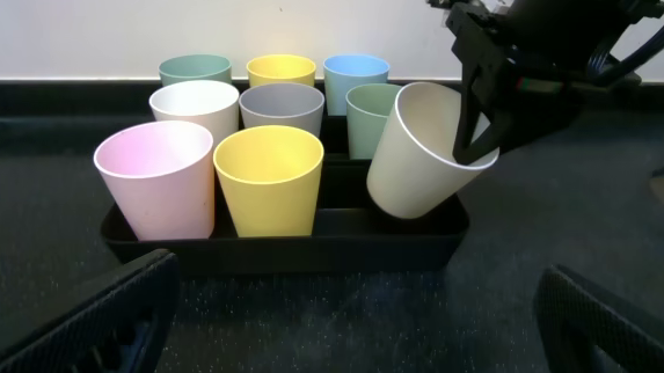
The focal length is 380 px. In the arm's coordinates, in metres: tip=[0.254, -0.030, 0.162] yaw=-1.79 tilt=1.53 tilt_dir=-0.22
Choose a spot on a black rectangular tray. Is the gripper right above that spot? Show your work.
Black rectangular tray: pixel (290, 250)
Where the gripper would land: below the image
Gap right in the image ≈ -0.038 m
Gap up in the image ≈ 0.132 m
Image right, in the arm's axes = (cos(yaw), sin(yaw)) = (cos(-1.79), sin(-1.79)) = (-0.217, -0.976)
Image up, in the arm's axes = (-sin(yaw), cos(yaw)) = (0.976, -0.217)
Move = gap right × image right + gap up × image up = -0.038 × (-0.217, -0.976) + 0.132 × (0.976, -0.217) = (0.137, 0.008) m
Goal = tip + move = (0.254, -0.030) + (0.137, 0.008) = (0.391, -0.022) m
Distance to move = √(0.137² + 0.008²) = 0.137 m
Lined up (within 0.02 m)? 0.137 ≥ 0.02, so no
